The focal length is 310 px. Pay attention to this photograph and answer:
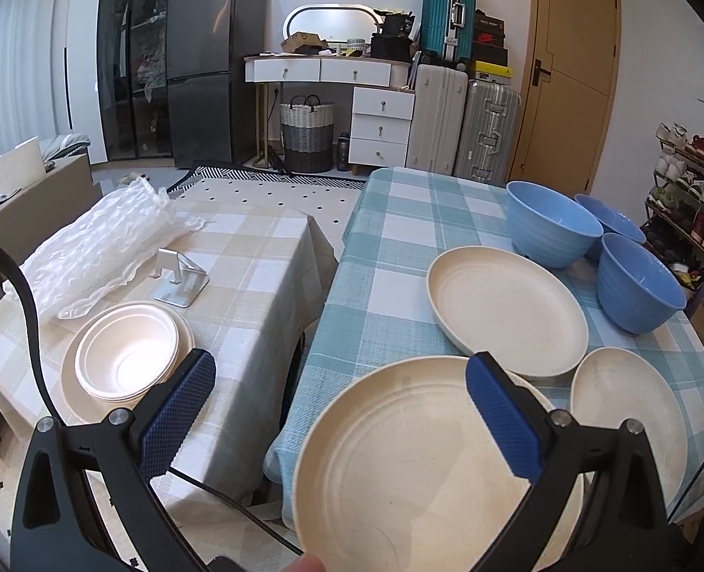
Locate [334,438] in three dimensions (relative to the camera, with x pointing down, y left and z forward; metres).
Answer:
(0.121, 0.013, 0.218)

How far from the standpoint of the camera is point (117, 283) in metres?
0.46

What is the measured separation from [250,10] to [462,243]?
2434 mm

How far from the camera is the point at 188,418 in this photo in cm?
8.2

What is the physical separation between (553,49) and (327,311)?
309.9cm

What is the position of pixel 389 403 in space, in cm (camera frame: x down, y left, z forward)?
(10.4, -3.4, 25.5)

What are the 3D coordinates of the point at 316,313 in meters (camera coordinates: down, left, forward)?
(0.078, 0.100, 0.855)

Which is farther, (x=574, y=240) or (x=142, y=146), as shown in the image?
(x=142, y=146)

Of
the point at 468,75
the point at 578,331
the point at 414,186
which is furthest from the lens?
the point at 468,75

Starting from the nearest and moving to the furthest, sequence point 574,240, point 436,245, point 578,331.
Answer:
point 578,331
point 574,240
point 436,245

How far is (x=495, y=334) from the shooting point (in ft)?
1.10

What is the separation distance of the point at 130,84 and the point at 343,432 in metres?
3.38

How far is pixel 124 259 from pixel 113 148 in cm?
315.7

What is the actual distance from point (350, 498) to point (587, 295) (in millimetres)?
498

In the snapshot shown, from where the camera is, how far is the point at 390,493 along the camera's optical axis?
191 mm

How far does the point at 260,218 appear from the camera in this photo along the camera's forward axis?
0.71 meters

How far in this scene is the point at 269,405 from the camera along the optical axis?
497 mm

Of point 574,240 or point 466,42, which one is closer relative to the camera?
point 574,240

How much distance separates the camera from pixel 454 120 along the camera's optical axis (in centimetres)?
180.8

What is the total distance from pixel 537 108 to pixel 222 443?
123.17 inches

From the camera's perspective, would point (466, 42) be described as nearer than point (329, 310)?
No

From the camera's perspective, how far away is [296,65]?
5.407ft

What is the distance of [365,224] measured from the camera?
52.1 cm
